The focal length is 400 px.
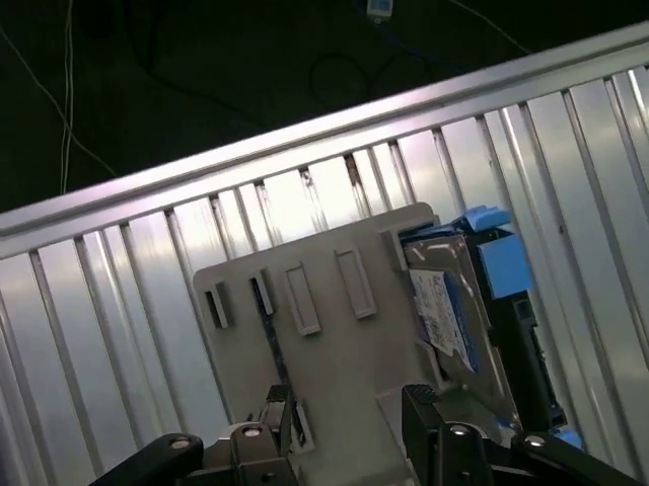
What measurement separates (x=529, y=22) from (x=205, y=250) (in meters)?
1.306

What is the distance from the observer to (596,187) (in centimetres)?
34.7

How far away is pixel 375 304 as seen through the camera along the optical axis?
1.080 feet

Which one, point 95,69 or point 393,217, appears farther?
point 95,69

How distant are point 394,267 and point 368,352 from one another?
7.3 centimetres

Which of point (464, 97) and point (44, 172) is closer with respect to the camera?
point (464, 97)

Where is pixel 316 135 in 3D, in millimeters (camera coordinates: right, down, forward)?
(-4, -95, 342)

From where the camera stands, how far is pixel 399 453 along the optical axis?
1.080 ft

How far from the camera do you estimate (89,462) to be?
33.1 centimetres

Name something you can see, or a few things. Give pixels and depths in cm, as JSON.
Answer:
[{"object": "holder", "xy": [313, 354], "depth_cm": 32.9}, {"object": "disk", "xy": [446, 305], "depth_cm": 23.8}]

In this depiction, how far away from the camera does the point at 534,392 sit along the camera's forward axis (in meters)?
0.186

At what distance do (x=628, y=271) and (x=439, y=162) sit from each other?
189 millimetres

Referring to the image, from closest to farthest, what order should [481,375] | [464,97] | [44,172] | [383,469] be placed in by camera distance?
[481,375]
[383,469]
[464,97]
[44,172]

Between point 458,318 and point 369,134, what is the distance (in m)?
0.185

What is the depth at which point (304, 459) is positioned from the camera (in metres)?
0.327

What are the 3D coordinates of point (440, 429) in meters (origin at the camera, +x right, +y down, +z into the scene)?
(0.033, 0.051, 0.111)

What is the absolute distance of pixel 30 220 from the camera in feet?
1.095

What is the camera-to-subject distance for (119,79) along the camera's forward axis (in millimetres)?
1172
